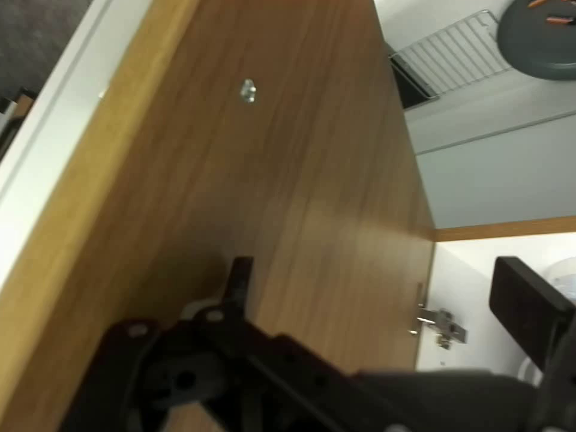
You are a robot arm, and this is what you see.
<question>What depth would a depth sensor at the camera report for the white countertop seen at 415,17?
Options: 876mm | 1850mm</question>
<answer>876mm</answer>
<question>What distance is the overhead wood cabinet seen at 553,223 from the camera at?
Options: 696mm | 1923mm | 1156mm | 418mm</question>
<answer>418mm</answer>
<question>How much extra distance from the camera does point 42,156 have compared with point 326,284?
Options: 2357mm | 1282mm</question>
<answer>1282mm</answer>
